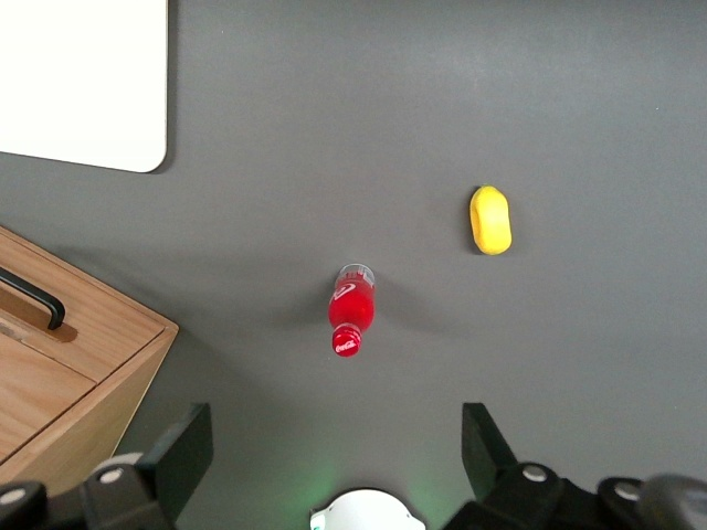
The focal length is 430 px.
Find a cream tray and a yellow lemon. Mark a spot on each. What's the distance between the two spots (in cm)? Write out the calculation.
Cream tray: at (78, 83), depth ~ 51.9 cm
Yellow lemon: at (491, 221), depth ~ 50.5 cm
Offset in the image plane ~ 53.0 cm
Depth offset = 51.9 - 50.5 = 1.4 cm
Total distance = sqrt(offset in the image plane**2 + depth offset**2) = sqrt(53.0**2 + 1.4**2) = 53.0 cm
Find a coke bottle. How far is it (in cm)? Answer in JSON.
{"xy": [351, 310], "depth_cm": 44.5}
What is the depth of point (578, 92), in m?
0.505
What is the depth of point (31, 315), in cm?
47.2
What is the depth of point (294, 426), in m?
0.655
